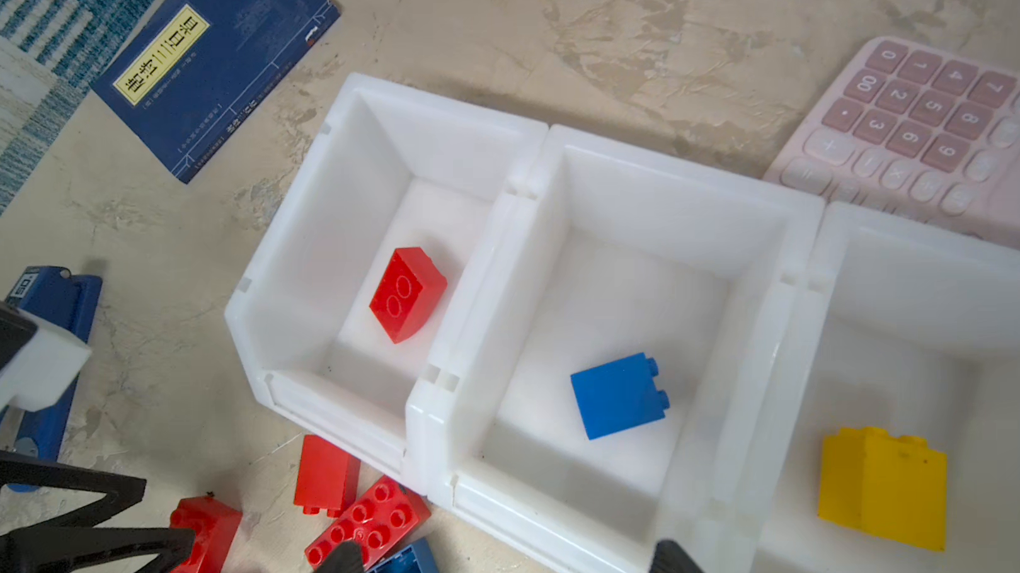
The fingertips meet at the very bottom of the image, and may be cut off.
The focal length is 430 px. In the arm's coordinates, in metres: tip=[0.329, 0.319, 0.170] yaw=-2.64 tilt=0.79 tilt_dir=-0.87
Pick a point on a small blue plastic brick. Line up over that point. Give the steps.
Small blue plastic brick: pixel (620, 401)
Where the gripper would land: (548, 518)
Error right in the image: about 0.037 m
Error up in the image: about 0.049 m
Image right, in the arm's axes = (cos(yaw), sin(yaw)) = (cos(-2.64), sin(-2.64)) = (-0.877, -0.481)
Image up, in the arm's axes = (-sin(yaw), cos(yaw)) = (0.481, -0.877)
Move = error right * image right + error up * image up = 0.037 * (-0.877, -0.481) + 0.049 * (0.481, -0.877) = (-0.009, -0.061) m
Target = tip + move = (0.329, 0.319) + (-0.009, -0.061) = (0.320, 0.258) m
Distance to move = sqrt((-0.009)^2 + (-0.061)^2) = 0.062 m
Lined up before the move (within 0.02 m)? 0.062 >= 0.02, so no
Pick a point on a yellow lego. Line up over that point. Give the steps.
Yellow lego: pixel (881, 474)
Where the gripper would land: (548, 518)
Error right in the image: about 0.143 m
Error up in the image: about 0.016 m
Image right, in the arm's axes = (cos(yaw), sin(yaw)) = (cos(-2.64), sin(-2.64)) = (-0.877, -0.481)
Image up, in the arm's axes = (-sin(yaw), cos(yaw)) = (0.481, -0.877)
Move = error right * image right + error up * image up = 0.143 * (-0.877, -0.481) + 0.016 * (0.481, -0.877) = (-0.118, -0.083) m
Target = tip + move = (0.329, 0.319) + (-0.118, -0.083) = (0.211, 0.236) m
Distance to move = sqrt((-0.118)^2 + (-0.083)^2) = 0.144 m
Lined up before the move (within 0.02 m)? 0.144 >= 0.02, so no
